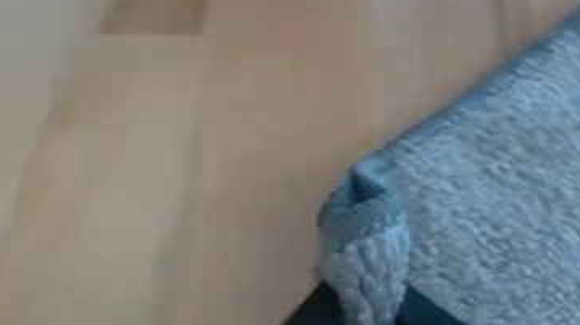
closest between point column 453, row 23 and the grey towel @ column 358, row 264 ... The grey towel @ column 358, row 264.
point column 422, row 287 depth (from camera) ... 9.9cm.
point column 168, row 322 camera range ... 10.5cm.
